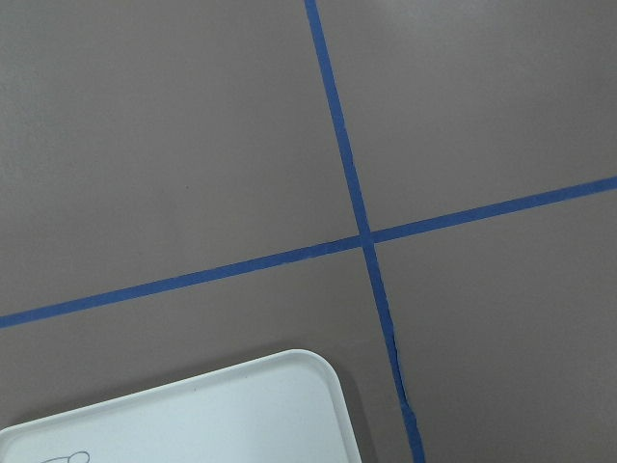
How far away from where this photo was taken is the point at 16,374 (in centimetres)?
38.7

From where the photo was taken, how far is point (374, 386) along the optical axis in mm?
363

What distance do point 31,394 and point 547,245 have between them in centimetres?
45.2

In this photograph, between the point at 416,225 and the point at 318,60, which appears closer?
the point at 416,225

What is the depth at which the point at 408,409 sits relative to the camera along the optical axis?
359mm

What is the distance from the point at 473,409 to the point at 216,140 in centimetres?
31.1

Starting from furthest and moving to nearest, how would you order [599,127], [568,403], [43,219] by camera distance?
[43,219] > [599,127] > [568,403]

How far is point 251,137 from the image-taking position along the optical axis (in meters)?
0.397

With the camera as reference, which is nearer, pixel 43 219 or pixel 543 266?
pixel 543 266

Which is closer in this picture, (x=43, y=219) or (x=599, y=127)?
(x=599, y=127)

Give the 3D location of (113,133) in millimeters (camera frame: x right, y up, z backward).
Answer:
(-178, 91, -407)

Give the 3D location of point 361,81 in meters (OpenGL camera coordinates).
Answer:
(0.046, 0.135, -0.395)

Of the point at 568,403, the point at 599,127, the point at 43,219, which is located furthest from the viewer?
the point at 43,219

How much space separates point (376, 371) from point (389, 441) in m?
0.055

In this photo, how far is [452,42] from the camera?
1.290ft

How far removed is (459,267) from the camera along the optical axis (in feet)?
1.212

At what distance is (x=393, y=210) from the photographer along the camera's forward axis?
1.245ft

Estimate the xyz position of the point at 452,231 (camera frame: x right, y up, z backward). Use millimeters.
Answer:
(119, 2, -374)

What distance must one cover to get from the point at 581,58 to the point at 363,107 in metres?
0.191

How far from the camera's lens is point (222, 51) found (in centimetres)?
40.8

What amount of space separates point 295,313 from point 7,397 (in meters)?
0.261

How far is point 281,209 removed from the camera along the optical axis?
0.387 metres

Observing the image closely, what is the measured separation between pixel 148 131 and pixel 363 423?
0.312 meters
